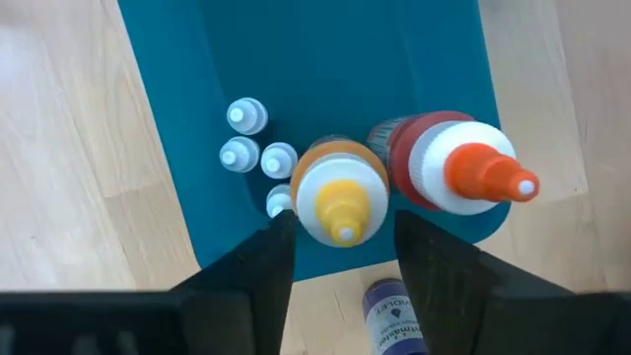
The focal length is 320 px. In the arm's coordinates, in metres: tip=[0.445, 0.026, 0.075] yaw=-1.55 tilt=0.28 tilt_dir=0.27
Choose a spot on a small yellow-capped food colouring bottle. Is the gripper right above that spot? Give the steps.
Small yellow-capped food colouring bottle: at (339, 201)
Where the gripper would land: (346, 232)
Error right in the image ≈ -0.003 m
Error up in the image ≈ 0.014 m
Image right, in the arm's axes = (cos(yaw), sin(yaw)) = (cos(-1.55), sin(-1.55)) = (0.021, -1.000)
Image up, in the arm's axes = (-sin(yaw), cos(yaw)) = (1.000, 0.021)
Move = error right · image right + error up · image up = -0.003 · (0.021, -1.000) + 0.014 · (1.000, 0.021) = (0.014, 0.003) m
New position = tip + move = (0.445, 0.026) + (0.014, 0.003) = (0.459, 0.029) m
Distance to move = √(0.014² + 0.003²) = 0.014 m
Lined up (within 0.02 m)? 0.014 < 0.02, so yes
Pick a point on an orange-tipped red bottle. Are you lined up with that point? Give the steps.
Orange-tipped red bottle: at (454, 170)
Where the gripper would land: (346, 232)
Error right in the image ≈ 0.026 m
Error up in the image ≈ 0.022 m
Image right, in the arm's axes = (cos(yaw), sin(yaw)) = (cos(-1.55), sin(-1.55)) = (0.021, -1.000)
Image up, in the arm's axes = (-sin(yaw), cos(yaw)) = (1.000, 0.021)
Move = error right · image right + error up · image up = 0.026 · (0.021, -1.000) + 0.022 · (1.000, 0.021) = (0.023, -0.026) m
New position = tip + move = (0.445, 0.026) + (0.023, -0.026) = (0.468, 0.000) m
Distance to move = √(0.023² + (-0.026)²) = 0.035 m
Lined up (within 0.02 m)? 0.035 ≥ 0.02, so no
